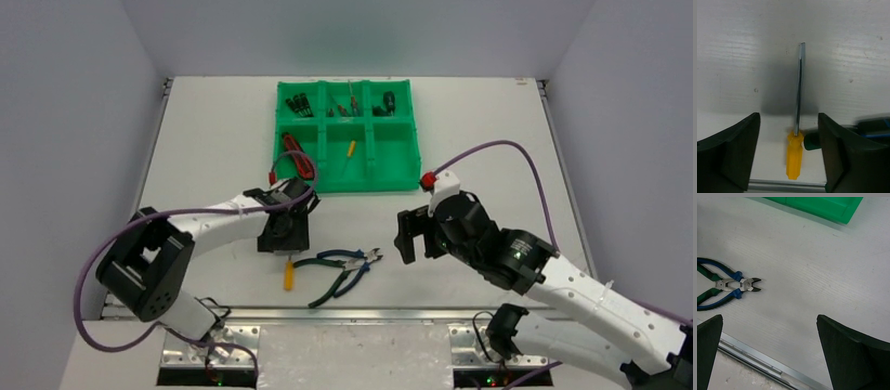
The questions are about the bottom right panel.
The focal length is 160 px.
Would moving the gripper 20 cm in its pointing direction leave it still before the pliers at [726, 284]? nope
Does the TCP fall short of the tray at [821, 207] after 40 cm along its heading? nope
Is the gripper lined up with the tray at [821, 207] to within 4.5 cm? nope
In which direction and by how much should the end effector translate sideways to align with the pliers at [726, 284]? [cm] left by 8.6 cm
